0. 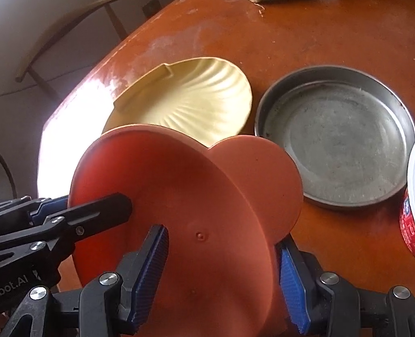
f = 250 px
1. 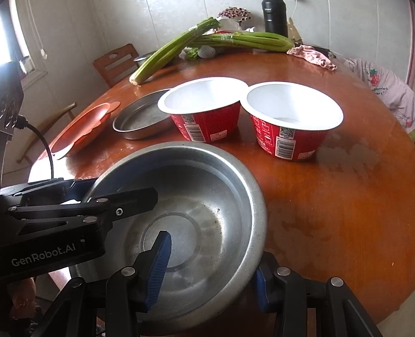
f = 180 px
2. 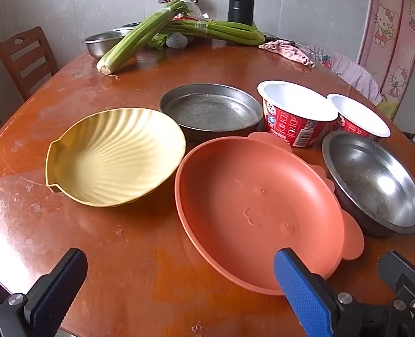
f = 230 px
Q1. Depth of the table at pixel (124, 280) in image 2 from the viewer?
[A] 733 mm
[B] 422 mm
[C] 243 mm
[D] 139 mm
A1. D

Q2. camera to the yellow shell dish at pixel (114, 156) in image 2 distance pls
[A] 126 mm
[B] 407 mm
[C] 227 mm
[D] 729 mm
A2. C

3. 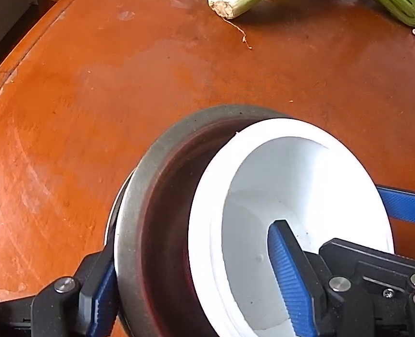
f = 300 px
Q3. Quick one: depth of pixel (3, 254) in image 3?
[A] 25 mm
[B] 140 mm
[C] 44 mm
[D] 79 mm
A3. B

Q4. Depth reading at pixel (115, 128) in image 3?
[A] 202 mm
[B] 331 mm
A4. A

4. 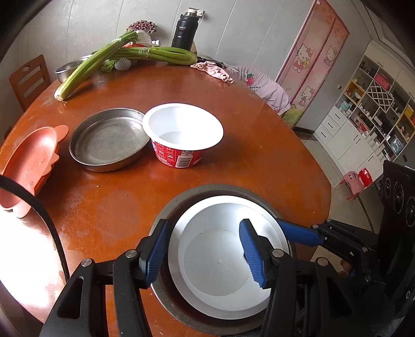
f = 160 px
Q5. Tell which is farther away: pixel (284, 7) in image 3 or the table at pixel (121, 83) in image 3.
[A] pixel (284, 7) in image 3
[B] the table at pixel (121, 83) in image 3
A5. A

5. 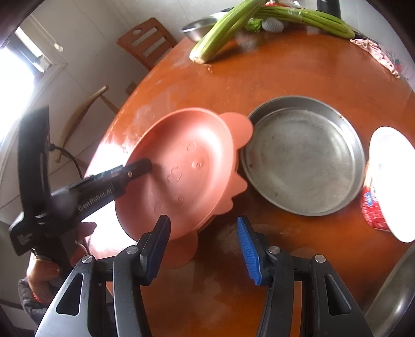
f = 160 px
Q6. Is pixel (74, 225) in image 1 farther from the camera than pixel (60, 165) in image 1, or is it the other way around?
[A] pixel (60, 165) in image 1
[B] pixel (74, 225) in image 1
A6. A

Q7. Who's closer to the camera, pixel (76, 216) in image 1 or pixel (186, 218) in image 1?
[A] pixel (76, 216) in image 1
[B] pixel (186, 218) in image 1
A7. A

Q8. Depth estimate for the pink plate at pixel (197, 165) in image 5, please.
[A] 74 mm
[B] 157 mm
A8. B

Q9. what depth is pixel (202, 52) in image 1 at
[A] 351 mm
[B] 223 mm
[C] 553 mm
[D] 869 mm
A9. C

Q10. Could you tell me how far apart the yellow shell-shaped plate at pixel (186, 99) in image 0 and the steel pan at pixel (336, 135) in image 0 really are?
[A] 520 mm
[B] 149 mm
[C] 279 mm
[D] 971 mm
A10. B

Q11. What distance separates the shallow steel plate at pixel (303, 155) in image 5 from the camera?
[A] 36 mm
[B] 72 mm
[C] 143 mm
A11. C

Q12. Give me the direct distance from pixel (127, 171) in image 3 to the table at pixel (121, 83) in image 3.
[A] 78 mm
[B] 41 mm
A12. A

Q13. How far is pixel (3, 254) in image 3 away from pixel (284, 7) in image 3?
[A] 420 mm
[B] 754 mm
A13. A

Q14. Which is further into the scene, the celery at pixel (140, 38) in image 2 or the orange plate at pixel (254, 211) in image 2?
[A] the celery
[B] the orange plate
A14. A

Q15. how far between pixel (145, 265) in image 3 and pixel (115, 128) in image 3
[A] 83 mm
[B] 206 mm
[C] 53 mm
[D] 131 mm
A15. D

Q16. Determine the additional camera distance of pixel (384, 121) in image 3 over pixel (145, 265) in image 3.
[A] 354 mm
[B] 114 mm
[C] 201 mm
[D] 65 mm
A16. C

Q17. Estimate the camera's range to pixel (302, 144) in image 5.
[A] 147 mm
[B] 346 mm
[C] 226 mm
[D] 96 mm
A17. A

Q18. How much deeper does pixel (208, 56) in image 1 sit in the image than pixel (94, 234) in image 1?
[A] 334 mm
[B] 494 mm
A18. B

